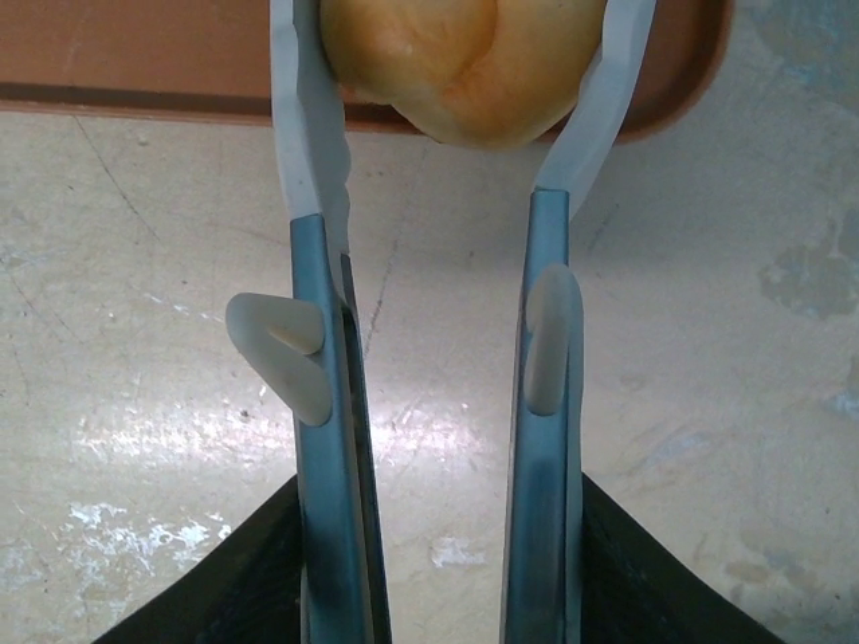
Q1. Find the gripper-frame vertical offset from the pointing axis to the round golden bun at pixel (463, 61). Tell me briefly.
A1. The gripper should go 7.0cm up.

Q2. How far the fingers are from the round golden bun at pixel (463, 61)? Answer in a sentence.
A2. Right now, the round golden bun at pixel (463, 61) is 9.0cm from the gripper tips.

